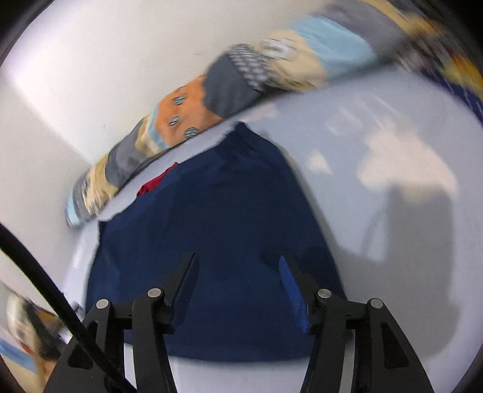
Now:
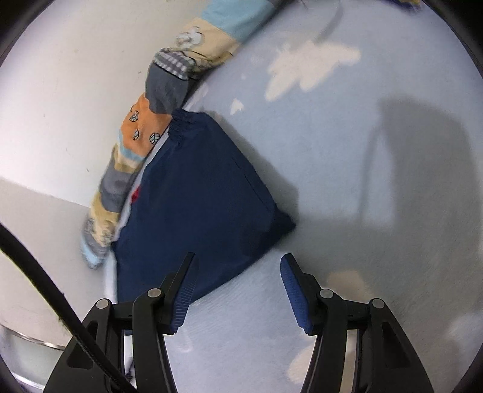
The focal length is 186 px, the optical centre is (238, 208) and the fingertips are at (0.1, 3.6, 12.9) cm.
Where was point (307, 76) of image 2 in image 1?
[409, 180]
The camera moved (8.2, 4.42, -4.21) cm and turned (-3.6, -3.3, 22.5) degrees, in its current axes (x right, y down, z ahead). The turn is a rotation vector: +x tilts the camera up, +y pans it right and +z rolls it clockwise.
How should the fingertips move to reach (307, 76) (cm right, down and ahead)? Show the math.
In image 1: (409, 180)
Lens distortion: too large to triangulate
Depth by eye ≈ 15.8 cm
Right of the camera ≈ 7.7 cm
Down from the camera ≈ -14.7 cm
From the fingertips = (right, down, depth) - fingertips = (7.7, -14.7, 15.8) - (0.1, 3.6, 12.9) = (7.6, -18.3, 2.9) cm
Would closing now pinch that exact spot? no
